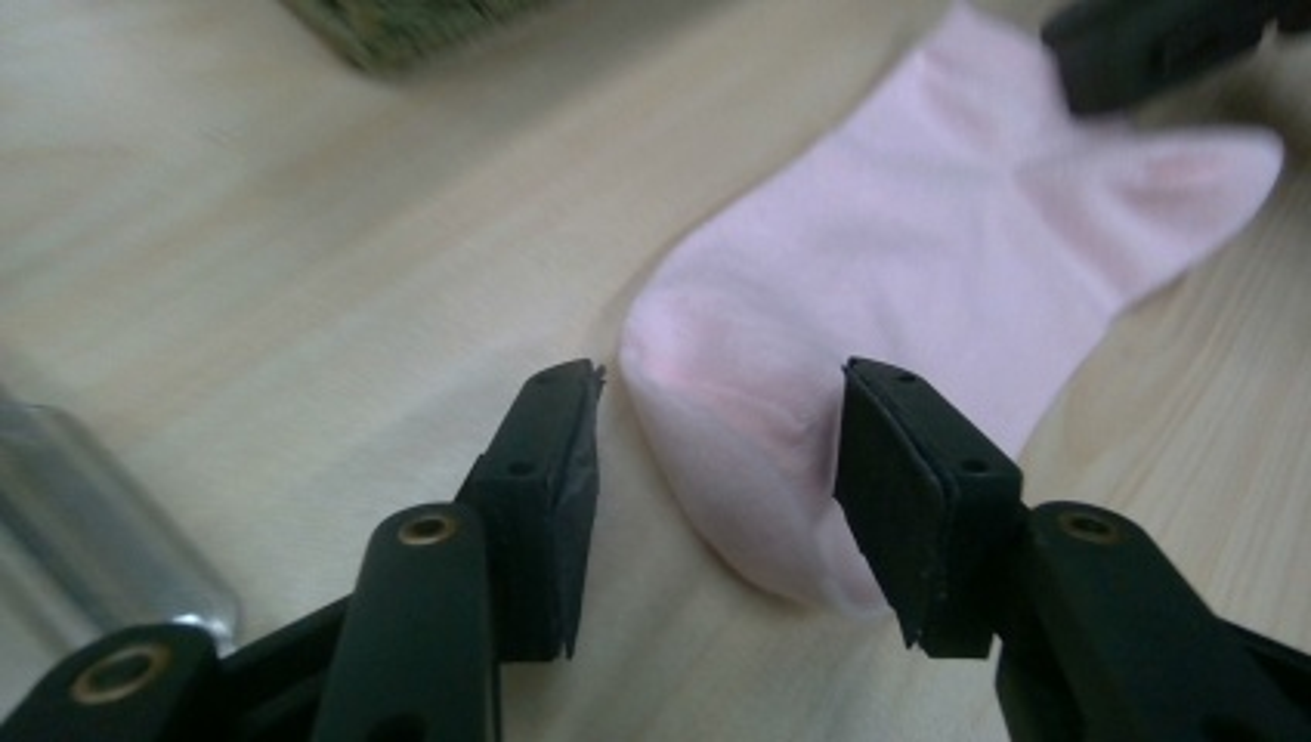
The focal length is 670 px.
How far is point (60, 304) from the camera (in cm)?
10.3
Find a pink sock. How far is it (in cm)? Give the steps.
Location: (944, 251)
Edges: (802, 162), (1051, 397)
Apparent span = sqrt((1051 - 802)**2 + (397 - 162)**2) = 342 px
Actual span ~ 7.6 cm
Distance = focal length * actual span / apparent span = 670 * 7.6 / 342 = 14.9 cm
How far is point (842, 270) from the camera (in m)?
0.133
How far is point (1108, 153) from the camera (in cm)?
17.2
